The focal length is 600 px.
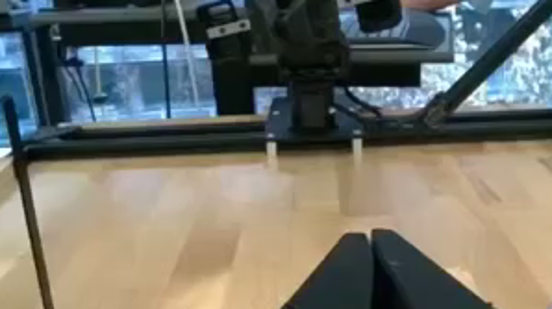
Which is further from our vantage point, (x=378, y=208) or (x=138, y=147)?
(x=138, y=147)

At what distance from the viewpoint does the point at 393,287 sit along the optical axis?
8.0 centimetres

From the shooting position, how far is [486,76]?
2.526ft

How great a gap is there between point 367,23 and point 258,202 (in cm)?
20.6

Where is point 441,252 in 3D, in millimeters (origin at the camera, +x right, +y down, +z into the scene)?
(136, 80, 483)

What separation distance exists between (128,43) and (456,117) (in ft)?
2.033

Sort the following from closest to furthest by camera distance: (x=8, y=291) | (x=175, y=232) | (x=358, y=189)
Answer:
1. (x=8, y=291)
2. (x=175, y=232)
3. (x=358, y=189)

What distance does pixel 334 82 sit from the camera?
2.443 feet

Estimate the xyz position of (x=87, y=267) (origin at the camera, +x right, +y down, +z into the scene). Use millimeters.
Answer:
(-155, 94, 506)

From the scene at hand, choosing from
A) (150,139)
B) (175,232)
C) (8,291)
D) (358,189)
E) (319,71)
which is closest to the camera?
(8,291)

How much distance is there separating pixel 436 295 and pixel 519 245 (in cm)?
45.0

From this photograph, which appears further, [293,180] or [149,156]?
[149,156]

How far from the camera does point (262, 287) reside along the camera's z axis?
1.492 feet

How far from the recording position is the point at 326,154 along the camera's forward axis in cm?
72.8

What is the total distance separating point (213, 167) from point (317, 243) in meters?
0.234

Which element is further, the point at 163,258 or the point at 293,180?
the point at 293,180

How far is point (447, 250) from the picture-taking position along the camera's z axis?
0.486 m

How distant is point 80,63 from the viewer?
1.193 meters

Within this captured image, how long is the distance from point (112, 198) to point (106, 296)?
202 mm

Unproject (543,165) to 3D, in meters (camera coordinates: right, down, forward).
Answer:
(0.297, 0.012, 0.646)

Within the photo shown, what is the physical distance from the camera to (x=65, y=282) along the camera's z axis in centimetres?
48.6

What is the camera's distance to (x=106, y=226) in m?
0.580
